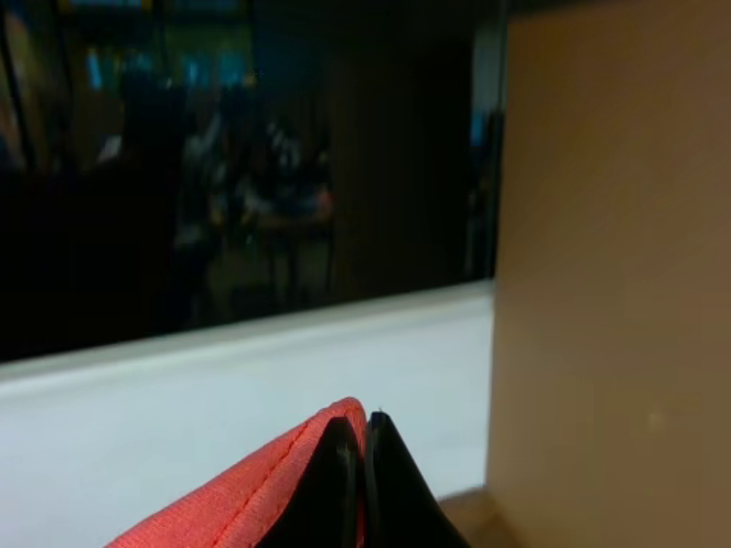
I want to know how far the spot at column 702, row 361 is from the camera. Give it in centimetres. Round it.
About 46 cm
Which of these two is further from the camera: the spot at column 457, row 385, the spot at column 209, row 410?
The spot at column 457, row 385
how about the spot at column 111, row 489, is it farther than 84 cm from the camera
No
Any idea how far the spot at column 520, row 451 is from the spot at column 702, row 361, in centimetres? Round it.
About 37 cm
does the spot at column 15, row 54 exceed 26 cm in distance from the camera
Yes
